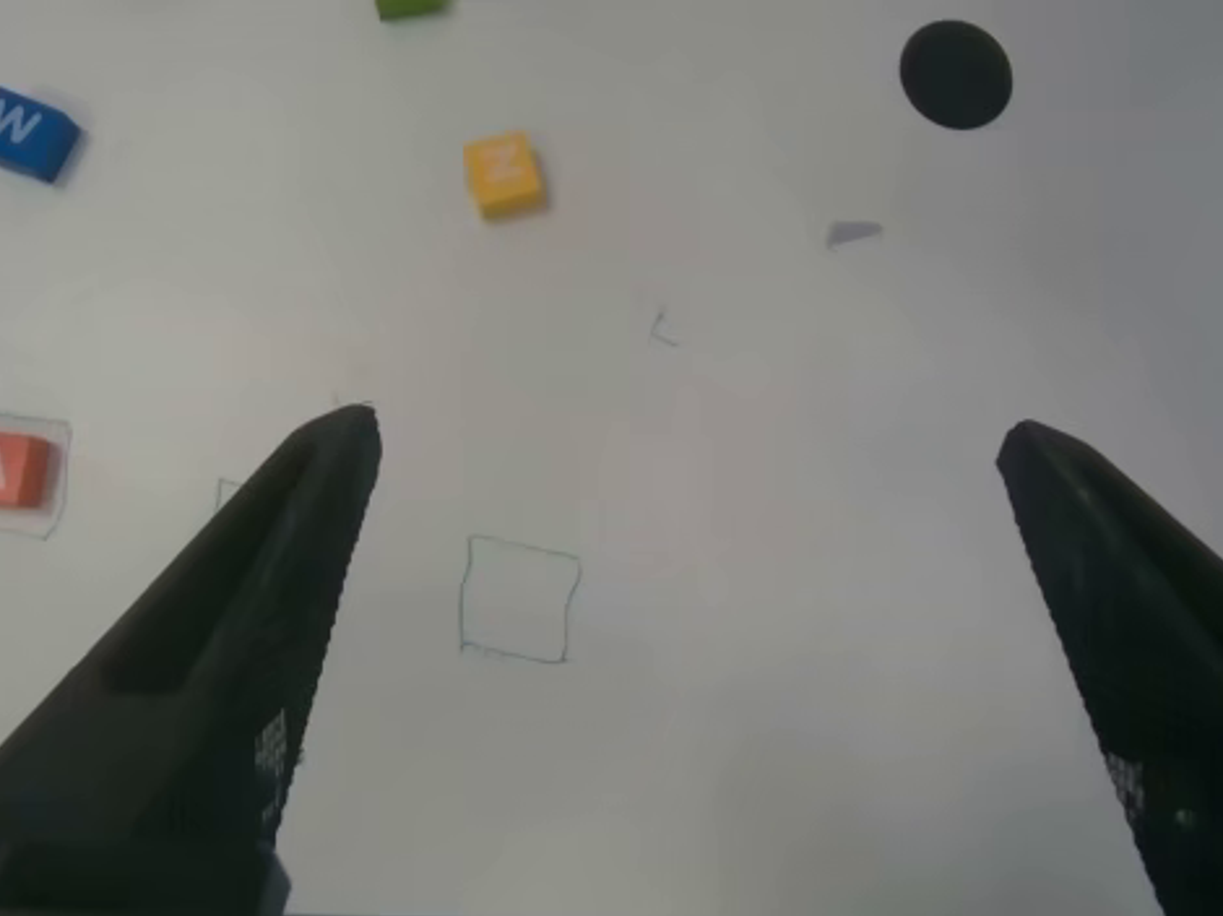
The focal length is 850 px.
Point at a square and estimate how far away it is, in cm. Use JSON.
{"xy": [521, 576], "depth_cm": 37.1}
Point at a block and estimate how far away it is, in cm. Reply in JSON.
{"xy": [24, 134], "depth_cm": 35.7}
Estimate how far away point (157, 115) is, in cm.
37.9
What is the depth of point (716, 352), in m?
0.392
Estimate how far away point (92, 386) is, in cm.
36.2
